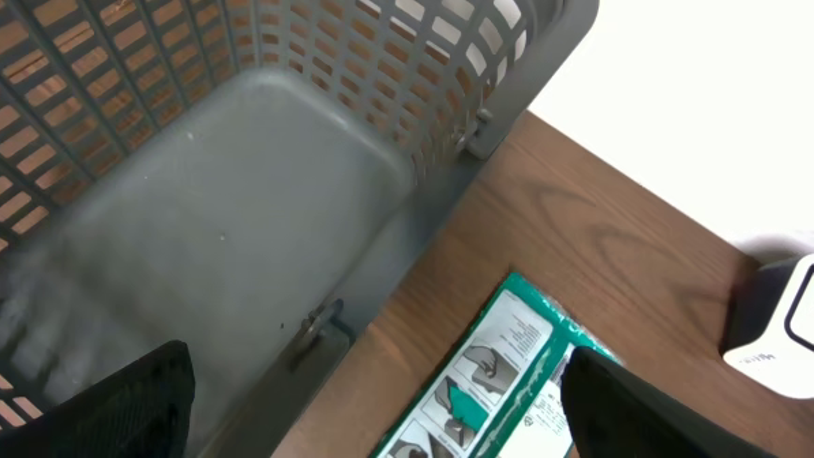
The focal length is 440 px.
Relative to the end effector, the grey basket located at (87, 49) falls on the left.
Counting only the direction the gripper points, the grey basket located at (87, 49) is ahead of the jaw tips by 0.264 meters.
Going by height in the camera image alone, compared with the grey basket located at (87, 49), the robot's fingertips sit lower.
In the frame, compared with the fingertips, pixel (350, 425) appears lower.
